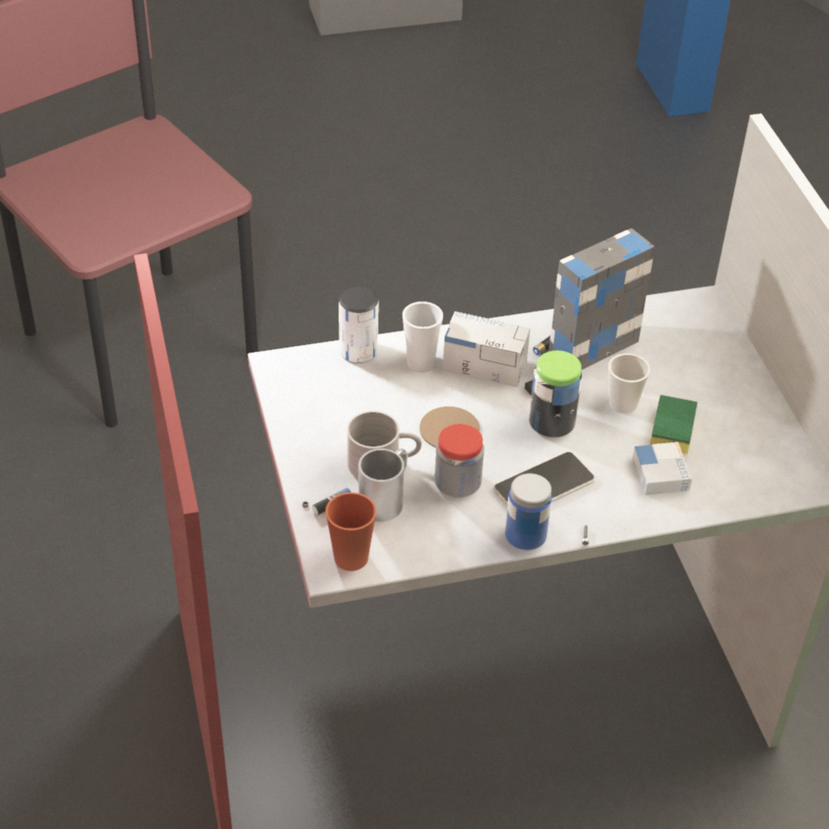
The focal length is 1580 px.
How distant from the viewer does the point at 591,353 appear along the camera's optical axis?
8.896ft

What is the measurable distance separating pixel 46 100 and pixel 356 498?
2.510 metres

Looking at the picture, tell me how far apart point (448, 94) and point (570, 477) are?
2.250 meters

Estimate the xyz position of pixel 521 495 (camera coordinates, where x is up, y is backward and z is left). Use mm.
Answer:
(-121, -2364, -160)

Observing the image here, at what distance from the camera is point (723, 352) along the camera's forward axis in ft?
9.078

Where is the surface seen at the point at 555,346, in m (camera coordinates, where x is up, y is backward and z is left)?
(0.117, -2.714, -0.241)

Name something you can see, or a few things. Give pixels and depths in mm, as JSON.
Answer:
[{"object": "cup", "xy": [627, 381], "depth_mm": 2588}]

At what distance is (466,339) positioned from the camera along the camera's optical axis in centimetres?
265.5

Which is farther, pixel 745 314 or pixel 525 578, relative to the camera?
pixel 525 578

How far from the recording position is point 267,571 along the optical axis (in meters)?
3.272

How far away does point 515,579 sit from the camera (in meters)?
3.275

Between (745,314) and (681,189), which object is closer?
(745,314)

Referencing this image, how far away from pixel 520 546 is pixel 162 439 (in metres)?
0.604

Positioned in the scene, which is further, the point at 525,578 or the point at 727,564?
the point at 525,578

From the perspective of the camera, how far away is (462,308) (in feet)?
12.709

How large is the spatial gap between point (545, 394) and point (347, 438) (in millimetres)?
326

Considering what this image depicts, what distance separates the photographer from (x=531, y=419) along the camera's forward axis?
8.548ft

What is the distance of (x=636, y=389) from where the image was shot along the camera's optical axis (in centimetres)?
260.5
